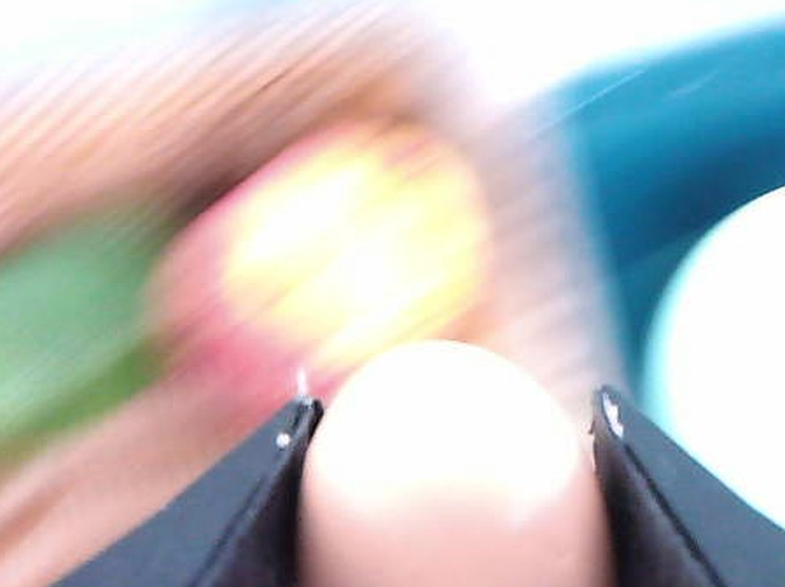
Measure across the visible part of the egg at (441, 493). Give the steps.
Actual span ≈ 3.8 cm
Endpoints: (301, 493), (598, 493)
Span in the image = 598 − 301 = 297 px
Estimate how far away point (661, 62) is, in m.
0.317
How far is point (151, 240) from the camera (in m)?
0.236
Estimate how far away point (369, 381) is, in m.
0.106
